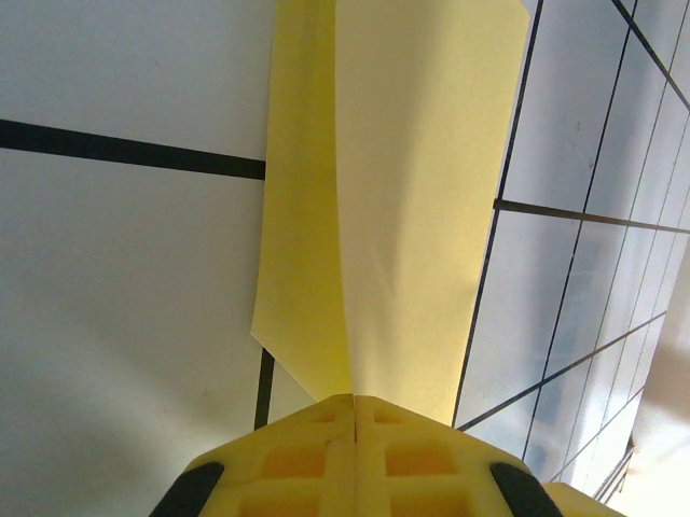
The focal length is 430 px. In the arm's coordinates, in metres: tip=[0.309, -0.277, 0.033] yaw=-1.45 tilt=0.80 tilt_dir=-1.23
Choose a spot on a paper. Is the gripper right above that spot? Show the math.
Paper: pixel (421, 183)
Where the gripper would land: (296, 382)
Gap right in the image ≈ 0.052 m
Gap up in the image ≈ 0.044 m
Image right, in the arm's axes = (cos(yaw), sin(yaw)) = (cos(-1.45), sin(-1.45)) = (0.121, -0.993)
Image up, in the arm's axes = (-sin(yaw), cos(yaw)) = (0.993, 0.121)
Move = gap right × image right + gap up × image up = 0.052 × (0.121, -0.993) + 0.044 × (0.993, 0.121) = (0.050, -0.046) m
Goal = tip + move = (0.309, -0.277) + (0.050, -0.046) = (0.359, -0.323) m
Distance to move = √(0.050² + (-0.046)²) = 0.068 m
Lined up (within 0.02 m)? 0.068 ≥ 0.02, so no
